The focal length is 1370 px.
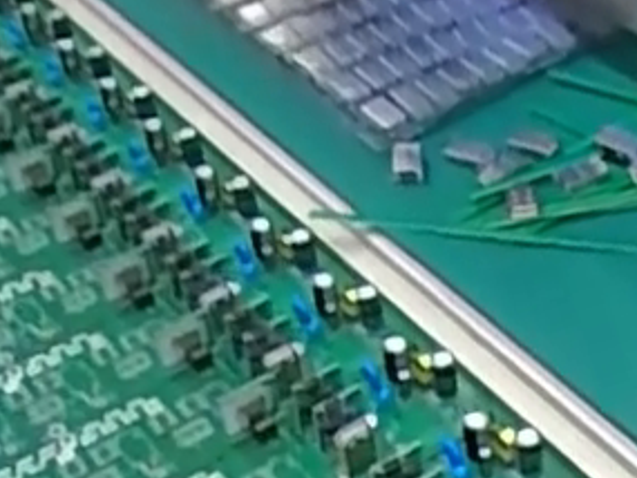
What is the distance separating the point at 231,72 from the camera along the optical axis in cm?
69.4

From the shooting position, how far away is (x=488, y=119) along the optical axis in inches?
24.74

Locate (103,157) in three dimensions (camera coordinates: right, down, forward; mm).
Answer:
(-97, -37, 623)

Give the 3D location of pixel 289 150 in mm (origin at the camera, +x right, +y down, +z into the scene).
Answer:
(-13, -41, 639)

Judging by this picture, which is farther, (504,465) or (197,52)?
(197,52)

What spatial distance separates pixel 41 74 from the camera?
72.1 cm

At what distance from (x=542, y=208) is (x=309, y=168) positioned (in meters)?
0.114

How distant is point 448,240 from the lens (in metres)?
0.575

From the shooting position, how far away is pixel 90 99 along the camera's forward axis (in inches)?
27.37

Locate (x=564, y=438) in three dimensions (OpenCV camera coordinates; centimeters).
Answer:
(8.7, 7.1, 48.1)

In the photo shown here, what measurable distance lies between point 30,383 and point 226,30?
0.824 feet

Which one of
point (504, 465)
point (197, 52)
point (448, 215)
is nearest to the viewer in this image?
point (504, 465)

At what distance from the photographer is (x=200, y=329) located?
53.6 cm

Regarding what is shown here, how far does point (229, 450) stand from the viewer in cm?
50.9

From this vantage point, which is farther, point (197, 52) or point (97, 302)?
point (197, 52)

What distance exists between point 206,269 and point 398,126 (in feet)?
0.400

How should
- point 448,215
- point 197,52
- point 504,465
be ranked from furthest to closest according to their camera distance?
point 197,52 > point 448,215 > point 504,465

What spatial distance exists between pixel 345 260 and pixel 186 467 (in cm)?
12.1

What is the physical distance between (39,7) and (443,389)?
374 mm

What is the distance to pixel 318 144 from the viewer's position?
2.087ft

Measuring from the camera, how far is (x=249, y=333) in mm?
535

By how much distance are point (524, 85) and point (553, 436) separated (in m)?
0.223
